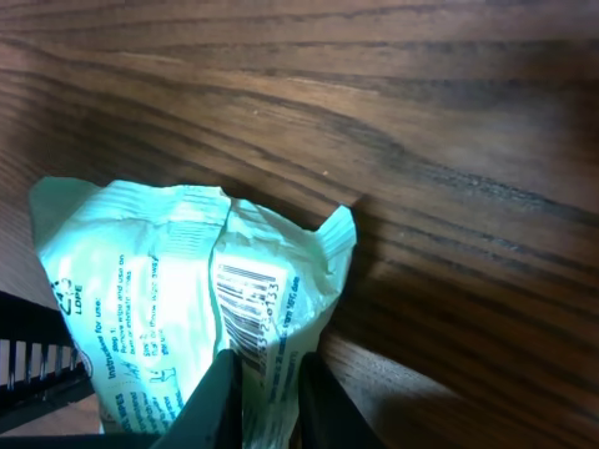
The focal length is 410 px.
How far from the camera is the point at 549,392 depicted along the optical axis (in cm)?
8.3

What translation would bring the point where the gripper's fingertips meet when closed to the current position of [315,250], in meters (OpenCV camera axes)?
(0.008, -0.028, 0.001)

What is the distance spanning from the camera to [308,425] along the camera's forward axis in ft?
0.253

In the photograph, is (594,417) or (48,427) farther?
(48,427)

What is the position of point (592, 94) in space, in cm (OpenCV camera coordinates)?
(4.9, -2.2, 7.0)

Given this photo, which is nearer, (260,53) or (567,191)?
(567,191)

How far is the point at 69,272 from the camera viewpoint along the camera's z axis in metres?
0.100

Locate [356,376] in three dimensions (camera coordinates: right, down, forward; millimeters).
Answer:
(15, 40, 107)

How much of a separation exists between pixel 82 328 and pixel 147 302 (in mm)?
23

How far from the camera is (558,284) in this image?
7.8 cm

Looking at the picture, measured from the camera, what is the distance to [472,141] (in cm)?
8.1

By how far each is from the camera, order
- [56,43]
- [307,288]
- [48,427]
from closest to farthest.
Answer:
[307,288], [56,43], [48,427]

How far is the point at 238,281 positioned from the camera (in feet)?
0.290

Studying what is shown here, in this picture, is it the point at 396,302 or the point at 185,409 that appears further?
the point at 396,302

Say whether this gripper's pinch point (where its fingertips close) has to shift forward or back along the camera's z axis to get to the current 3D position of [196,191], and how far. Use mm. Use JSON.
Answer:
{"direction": "forward", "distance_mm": 19}

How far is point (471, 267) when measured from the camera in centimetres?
8.6

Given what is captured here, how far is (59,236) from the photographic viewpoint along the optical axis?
0.341 feet

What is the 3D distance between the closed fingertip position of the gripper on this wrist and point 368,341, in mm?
24

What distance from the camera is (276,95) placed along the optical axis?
0.103 metres

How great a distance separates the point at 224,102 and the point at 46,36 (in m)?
0.097

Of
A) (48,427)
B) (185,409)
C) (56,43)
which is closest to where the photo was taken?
(185,409)

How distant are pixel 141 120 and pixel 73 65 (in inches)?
1.72

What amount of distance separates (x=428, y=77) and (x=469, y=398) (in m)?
0.070

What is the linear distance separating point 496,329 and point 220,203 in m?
0.072

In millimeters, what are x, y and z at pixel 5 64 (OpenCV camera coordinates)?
(-133, -73, 176)

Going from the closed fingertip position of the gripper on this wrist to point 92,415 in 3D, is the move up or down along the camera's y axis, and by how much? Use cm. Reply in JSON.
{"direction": "down", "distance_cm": 6.0}
